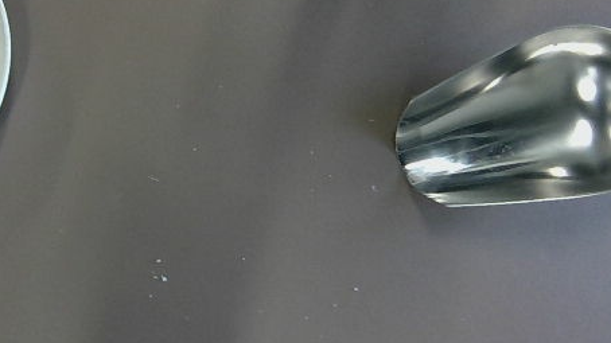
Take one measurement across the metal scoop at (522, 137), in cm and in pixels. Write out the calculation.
True size ≈ 9.1 cm
Opposite edges: (514, 46), (528, 200)
Size in pixels = √((528 - 514)² + (200 - 46)²) = 155 px
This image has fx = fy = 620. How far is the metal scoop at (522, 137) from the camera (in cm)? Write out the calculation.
Depth = focal length · true size / size in pixels = 620 · 9.1 / 155 = 36.4 cm
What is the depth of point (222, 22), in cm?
41.8
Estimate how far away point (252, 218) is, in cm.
39.3
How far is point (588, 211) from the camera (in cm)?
38.2
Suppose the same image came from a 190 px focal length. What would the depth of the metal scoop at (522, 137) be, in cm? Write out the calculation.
Depth = focal length · true size / size in pixels = 190 · 9.1 / 155 = 11.2 cm
